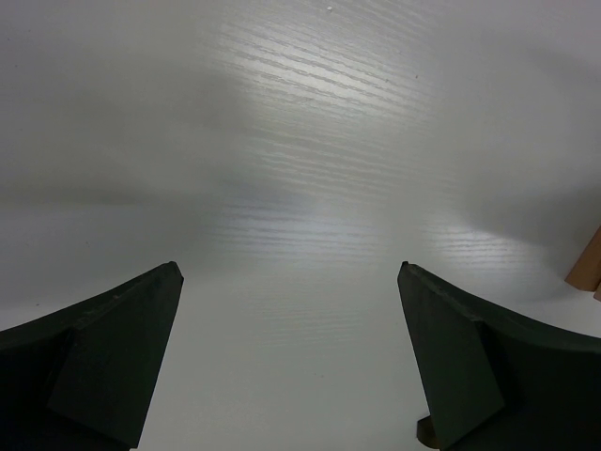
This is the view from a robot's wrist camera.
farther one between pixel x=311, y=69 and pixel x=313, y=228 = Pixel x=313, y=228
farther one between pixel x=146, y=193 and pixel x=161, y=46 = Pixel x=146, y=193
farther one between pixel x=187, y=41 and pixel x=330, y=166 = Pixel x=330, y=166
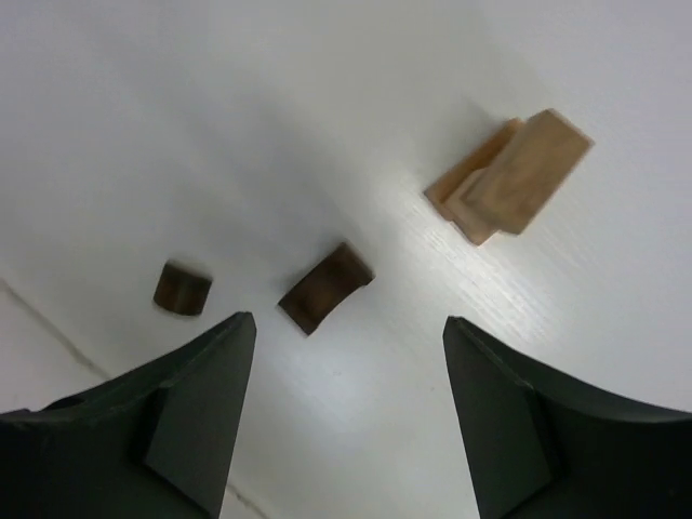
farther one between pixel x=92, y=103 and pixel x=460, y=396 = Pixel x=92, y=103
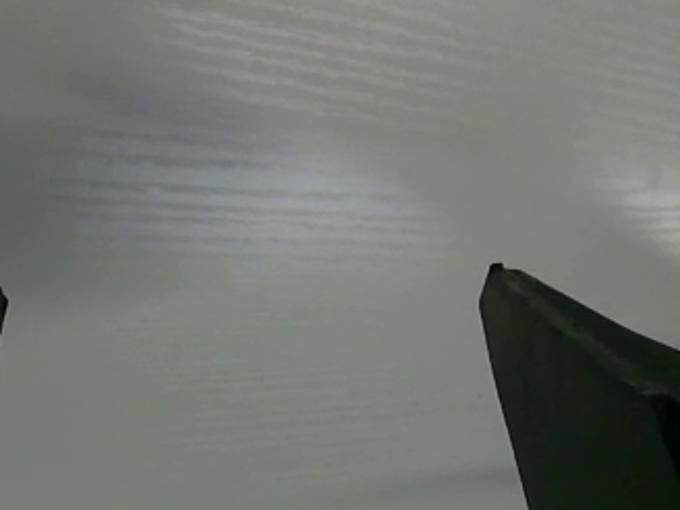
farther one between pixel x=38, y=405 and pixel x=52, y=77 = Pixel x=38, y=405
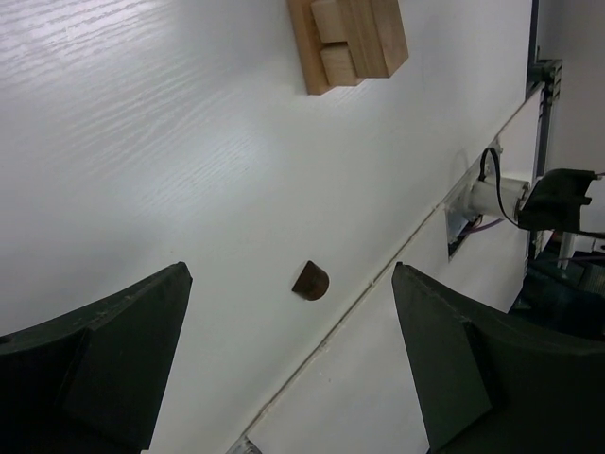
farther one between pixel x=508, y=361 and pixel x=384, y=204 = Pixel x=384, y=204
